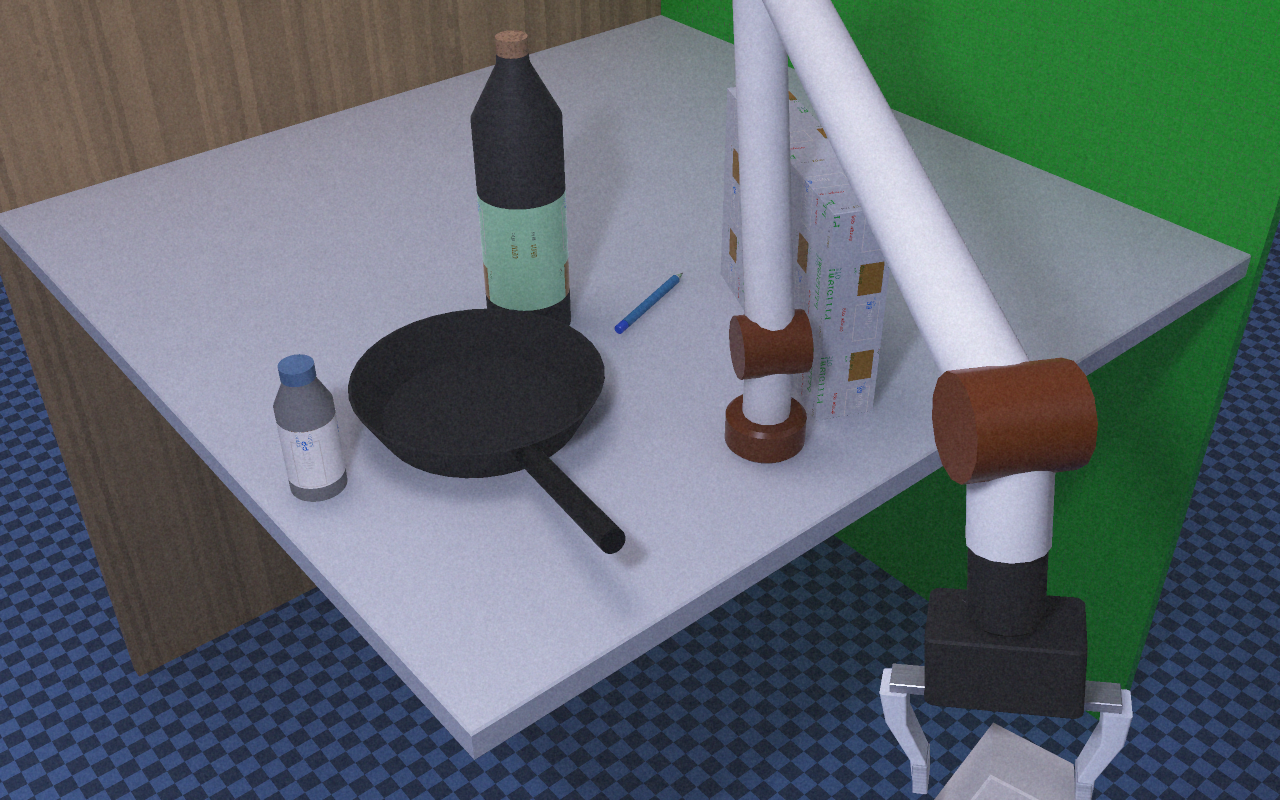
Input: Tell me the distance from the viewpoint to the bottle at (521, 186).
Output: 125 cm
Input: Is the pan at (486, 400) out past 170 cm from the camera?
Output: no
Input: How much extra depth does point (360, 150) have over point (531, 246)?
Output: 44 cm
